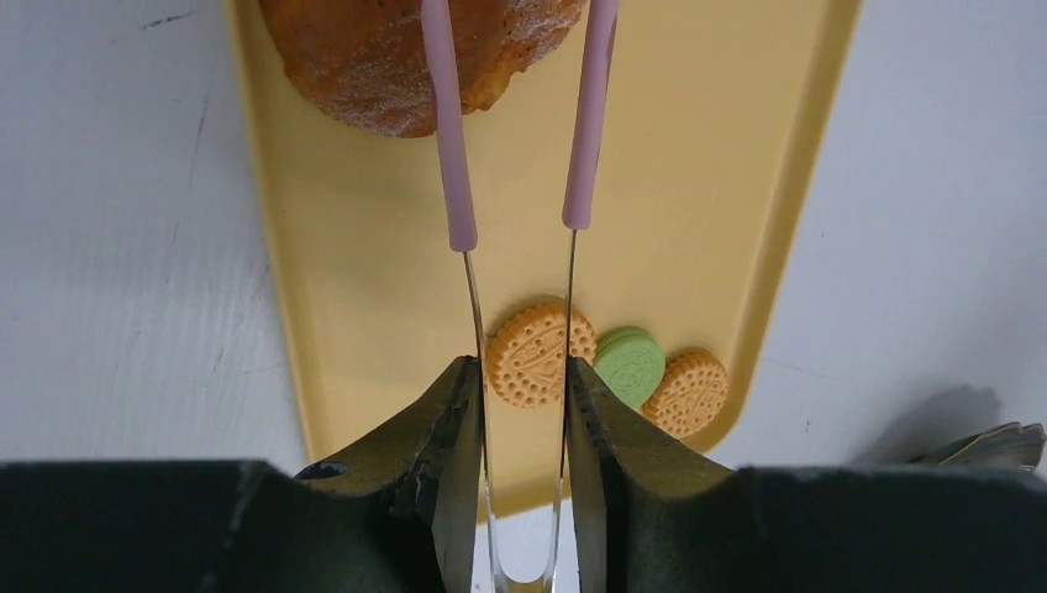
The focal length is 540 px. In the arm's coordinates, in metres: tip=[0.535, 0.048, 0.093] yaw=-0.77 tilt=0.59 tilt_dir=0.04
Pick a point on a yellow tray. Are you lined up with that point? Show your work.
Yellow tray: pixel (725, 73)
Spot straight below the gripper: (454, 279)
Offset right in the image ≈ 0.114 m
Offset up in the image ≈ 0.070 m
Image right, in the arm's axes = (cos(yaw), sin(yaw)) = (cos(-0.77), sin(-0.77)) = (0.718, -0.696)
Image up, in the arm's axes = (-sin(yaw), cos(yaw)) = (0.696, 0.718)
Move = offset right × image right + offset up × image up = 0.114 × (0.718, -0.696) + 0.070 × (0.696, 0.718) = (0.131, -0.029) m
New position = tip + move = (0.535, 0.048) + (0.131, -0.029) = (0.666, 0.019) m
Length of the move = √(0.131² + (-0.029)²) = 0.134 m
Lined up (within 0.02 m)? 0.134 ≥ 0.02, so no
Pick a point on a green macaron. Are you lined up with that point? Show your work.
Green macaron: pixel (630, 357)
Spot straight below the gripper: (454, 279)
Offset right in the image ≈ 0.078 m
Offset up in the image ≈ -0.050 m
Image right, in the arm's axes = (cos(yaw), sin(yaw)) = (cos(-0.77), sin(-0.77)) = (0.718, -0.696)
Image up, in the arm's axes = (-sin(yaw), cos(yaw)) = (0.696, 0.718)
Move = offset right × image right + offset up × image up = 0.078 × (0.718, -0.696) + (-0.050) × (0.696, 0.718) = (0.021, -0.090) m
New position = tip + move = (0.535, 0.048) + (0.021, -0.090) = (0.556, -0.042) m
Length of the move = √(0.021² + (-0.090)²) = 0.092 m
Lined up (within 0.02 m)? 0.092 ≥ 0.02, so no
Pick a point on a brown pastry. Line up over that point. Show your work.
Brown pastry: pixel (351, 48)
Spot straight below the gripper: (454, 279)
Offset right in the image ≈ -0.031 m
Offset up in the image ≈ 0.080 m
Image right, in the arm's axes = (cos(yaw), sin(yaw)) = (cos(-0.77), sin(-0.77)) = (0.718, -0.696)
Image up, in the arm's axes = (-sin(yaw), cos(yaw)) = (0.696, 0.718)
Move = offset right × image right + offset up × image up = -0.031 × (0.718, -0.696) + 0.080 × (0.696, 0.718) = (0.033, 0.079) m
New position = tip + move = (0.535, 0.048) + (0.033, 0.079) = (0.568, 0.127) m
Length of the move = √(0.033² + 0.079²) = 0.086 m
Lined up before moving (within 0.02 m)? 0.086 ≥ 0.02, so no
